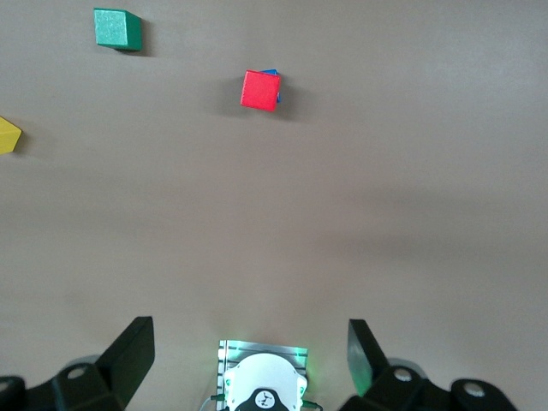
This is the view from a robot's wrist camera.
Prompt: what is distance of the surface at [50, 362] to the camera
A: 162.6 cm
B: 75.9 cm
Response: B

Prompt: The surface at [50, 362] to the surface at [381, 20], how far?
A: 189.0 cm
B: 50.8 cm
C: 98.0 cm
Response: C

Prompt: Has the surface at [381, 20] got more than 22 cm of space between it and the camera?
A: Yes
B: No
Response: A

